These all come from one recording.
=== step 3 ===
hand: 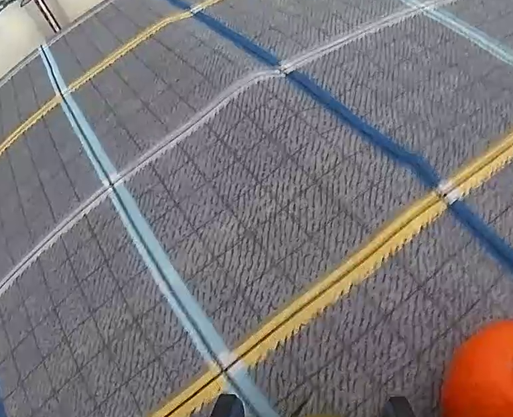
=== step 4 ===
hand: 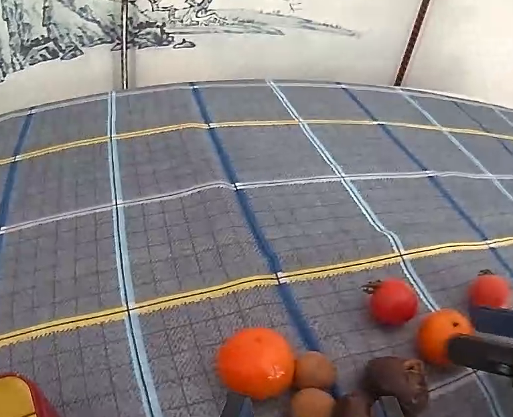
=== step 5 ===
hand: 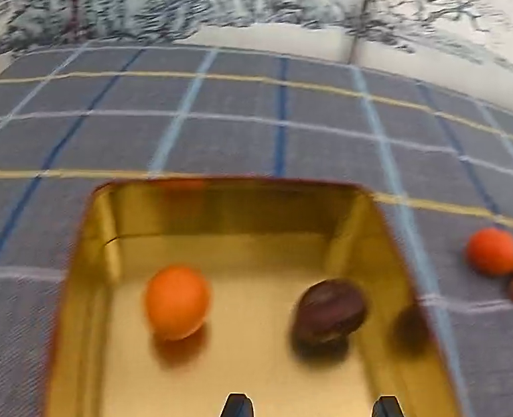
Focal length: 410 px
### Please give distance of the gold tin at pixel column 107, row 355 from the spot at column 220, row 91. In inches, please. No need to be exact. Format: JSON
{"estimate_in": 13}

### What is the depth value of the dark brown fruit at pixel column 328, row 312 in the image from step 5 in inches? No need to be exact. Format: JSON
{"estimate_in": 8}

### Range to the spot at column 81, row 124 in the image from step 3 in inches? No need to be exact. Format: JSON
{"estimate_in": 9}

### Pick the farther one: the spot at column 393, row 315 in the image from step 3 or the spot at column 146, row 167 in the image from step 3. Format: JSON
{"estimate": "spot at column 146, row 167 in the image from step 3"}

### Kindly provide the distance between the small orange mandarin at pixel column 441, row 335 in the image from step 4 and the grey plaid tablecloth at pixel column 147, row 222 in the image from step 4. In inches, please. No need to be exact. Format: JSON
{"estimate_in": 9}

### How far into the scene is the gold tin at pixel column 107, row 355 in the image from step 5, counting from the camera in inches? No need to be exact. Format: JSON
{"estimate_in": 8}

